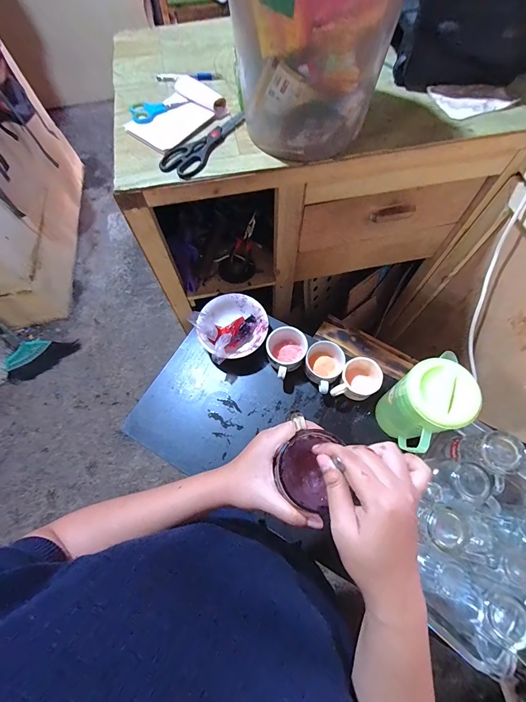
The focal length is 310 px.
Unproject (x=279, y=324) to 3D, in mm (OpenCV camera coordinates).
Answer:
(38, -59, 709)

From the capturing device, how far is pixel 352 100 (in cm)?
47.1

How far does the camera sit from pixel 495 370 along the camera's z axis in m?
0.79

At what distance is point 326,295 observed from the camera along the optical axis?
40.73 inches

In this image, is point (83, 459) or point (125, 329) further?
point (125, 329)

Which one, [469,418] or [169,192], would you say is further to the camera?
[169,192]

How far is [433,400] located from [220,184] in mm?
505

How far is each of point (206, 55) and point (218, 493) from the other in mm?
882

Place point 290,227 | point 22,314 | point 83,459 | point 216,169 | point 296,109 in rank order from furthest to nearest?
point 22,314
point 83,459
point 290,227
point 216,169
point 296,109

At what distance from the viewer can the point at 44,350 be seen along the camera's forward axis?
1387 millimetres

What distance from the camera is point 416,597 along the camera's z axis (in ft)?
0.81

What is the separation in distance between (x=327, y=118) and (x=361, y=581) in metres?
0.58

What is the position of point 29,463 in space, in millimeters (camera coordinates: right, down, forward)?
(-956, 460, 1287)

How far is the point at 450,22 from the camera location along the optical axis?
516mm

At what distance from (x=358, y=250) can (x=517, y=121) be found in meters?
0.36

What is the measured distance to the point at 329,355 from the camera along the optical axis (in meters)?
0.69

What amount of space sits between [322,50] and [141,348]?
1.29m

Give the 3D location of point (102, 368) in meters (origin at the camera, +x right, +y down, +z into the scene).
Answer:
(-0.720, 0.080, 1.416)

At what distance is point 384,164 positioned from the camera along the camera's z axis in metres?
0.58

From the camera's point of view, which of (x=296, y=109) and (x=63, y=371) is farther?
(x=63, y=371)

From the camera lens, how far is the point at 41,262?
1399 millimetres

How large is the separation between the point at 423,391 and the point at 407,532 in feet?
0.97

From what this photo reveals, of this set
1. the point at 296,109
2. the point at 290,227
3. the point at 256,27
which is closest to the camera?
the point at 256,27
